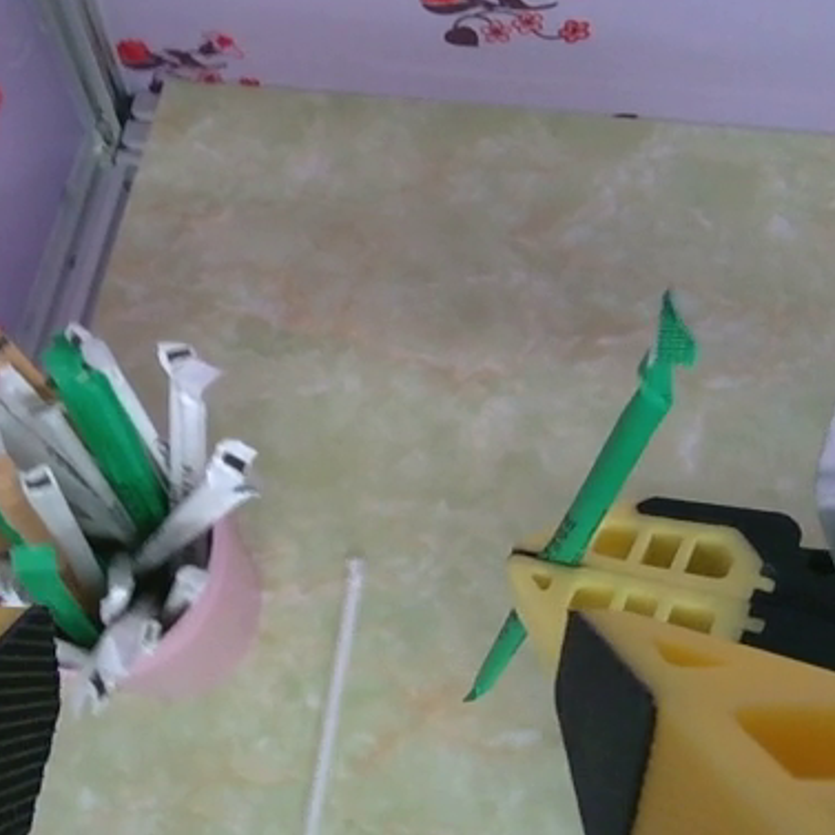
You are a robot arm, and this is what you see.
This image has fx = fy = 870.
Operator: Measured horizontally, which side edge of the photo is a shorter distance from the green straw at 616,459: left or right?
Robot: right
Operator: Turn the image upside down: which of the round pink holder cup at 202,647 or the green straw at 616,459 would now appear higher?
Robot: the round pink holder cup
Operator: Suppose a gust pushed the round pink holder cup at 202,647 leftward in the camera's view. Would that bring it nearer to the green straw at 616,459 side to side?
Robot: no
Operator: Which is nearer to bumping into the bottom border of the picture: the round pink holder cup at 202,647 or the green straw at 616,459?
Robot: the round pink holder cup
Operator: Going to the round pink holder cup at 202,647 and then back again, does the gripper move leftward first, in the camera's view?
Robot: yes
